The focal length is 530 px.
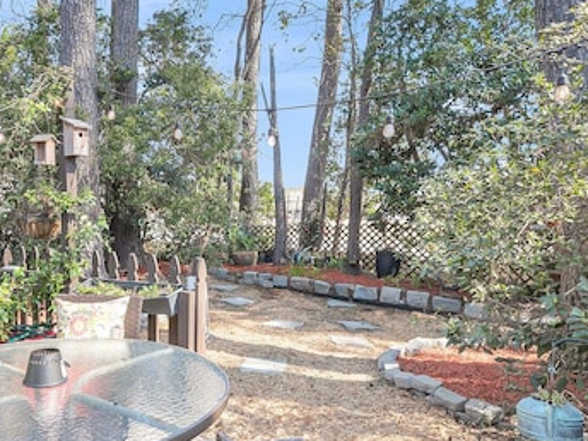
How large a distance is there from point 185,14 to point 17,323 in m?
5.96

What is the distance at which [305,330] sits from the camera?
543cm

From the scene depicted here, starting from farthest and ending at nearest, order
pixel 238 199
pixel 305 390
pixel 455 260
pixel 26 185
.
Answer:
pixel 238 199 → pixel 26 185 → pixel 305 390 → pixel 455 260

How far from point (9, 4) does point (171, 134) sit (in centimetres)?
768

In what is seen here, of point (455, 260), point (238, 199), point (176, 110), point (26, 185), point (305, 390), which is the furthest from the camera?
point (238, 199)

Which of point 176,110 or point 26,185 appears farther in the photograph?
point 176,110

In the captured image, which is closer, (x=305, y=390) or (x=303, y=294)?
(x=305, y=390)

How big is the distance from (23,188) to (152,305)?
8.29 ft

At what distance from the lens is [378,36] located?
793 cm

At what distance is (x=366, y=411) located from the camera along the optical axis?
3402mm

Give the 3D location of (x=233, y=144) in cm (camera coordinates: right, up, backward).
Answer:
(-88, 107, -749)

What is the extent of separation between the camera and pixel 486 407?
10.7 feet

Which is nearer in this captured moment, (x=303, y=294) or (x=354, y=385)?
(x=354, y=385)

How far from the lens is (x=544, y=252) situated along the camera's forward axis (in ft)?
8.84

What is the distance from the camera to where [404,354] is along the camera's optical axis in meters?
4.43

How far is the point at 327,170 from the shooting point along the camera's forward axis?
9.67 metres

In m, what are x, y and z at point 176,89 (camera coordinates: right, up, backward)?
(-1.62, 1.79, -7.16)

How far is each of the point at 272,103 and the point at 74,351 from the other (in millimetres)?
7998

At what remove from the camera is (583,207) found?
2.59 m

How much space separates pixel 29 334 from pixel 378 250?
5418mm

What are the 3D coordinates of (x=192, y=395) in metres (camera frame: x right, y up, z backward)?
(-0.31, -0.52, -1.55)

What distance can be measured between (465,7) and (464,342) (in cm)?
637

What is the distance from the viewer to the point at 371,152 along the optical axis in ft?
25.5
